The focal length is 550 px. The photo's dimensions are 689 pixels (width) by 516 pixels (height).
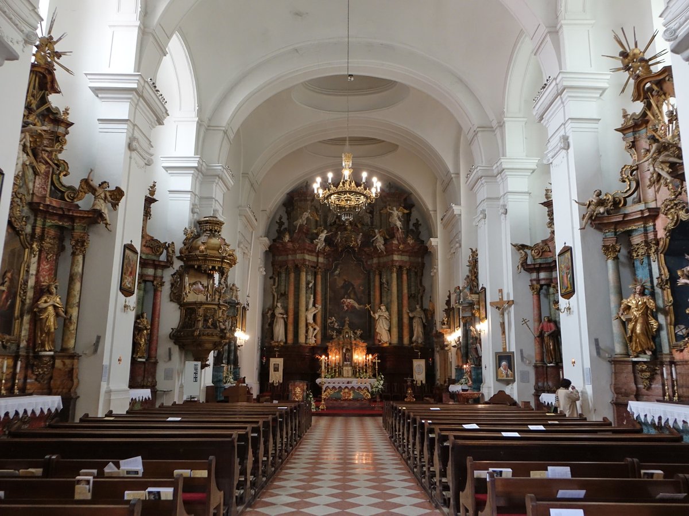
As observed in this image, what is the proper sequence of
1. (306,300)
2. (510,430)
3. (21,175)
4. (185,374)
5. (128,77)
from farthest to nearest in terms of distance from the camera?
(306,300) → (185,374) → (128,77) → (21,175) → (510,430)

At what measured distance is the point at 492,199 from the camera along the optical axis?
512 inches

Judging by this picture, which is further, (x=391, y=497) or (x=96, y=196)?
(x=96, y=196)

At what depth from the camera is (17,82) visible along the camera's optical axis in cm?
536

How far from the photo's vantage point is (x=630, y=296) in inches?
293

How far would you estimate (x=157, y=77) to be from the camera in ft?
41.0

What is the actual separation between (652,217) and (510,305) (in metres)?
4.65

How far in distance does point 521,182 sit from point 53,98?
9332 mm

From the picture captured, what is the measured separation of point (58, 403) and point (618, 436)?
21.7 feet

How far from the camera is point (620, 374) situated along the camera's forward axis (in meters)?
7.40

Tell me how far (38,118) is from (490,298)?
375 inches

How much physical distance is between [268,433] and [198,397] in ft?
19.3

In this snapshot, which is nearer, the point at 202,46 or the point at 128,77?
the point at 128,77

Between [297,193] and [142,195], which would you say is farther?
[297,193]

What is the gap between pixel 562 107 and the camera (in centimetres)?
865

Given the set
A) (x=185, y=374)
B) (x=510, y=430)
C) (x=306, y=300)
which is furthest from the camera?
(x=306, y=300)

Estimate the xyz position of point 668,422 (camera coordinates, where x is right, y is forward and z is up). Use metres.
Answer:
(3.66, 6.18, -1.86)

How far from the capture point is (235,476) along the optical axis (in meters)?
4.47

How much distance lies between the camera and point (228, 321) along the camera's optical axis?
14055 mm

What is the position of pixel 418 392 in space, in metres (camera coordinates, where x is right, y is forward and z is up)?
(2.72, 20.00, -4.92)

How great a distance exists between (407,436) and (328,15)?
9.57 m

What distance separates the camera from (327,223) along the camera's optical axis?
78.3 ft

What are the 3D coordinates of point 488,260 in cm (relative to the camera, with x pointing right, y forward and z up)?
(334, 1273, -6)
